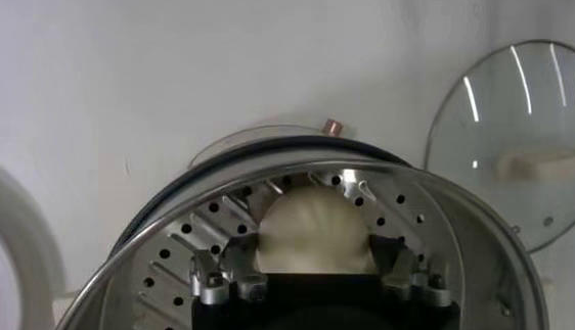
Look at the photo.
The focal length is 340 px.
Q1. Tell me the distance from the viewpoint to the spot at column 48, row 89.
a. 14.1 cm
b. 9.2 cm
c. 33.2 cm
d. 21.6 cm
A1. c

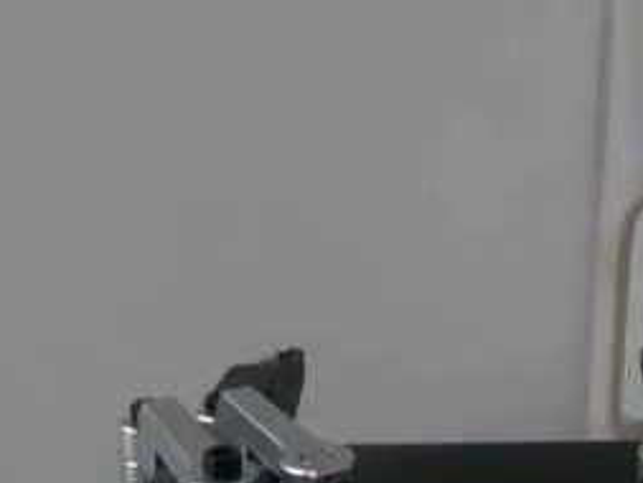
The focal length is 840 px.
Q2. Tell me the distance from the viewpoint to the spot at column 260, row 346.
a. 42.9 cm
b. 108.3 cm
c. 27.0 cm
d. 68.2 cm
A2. d

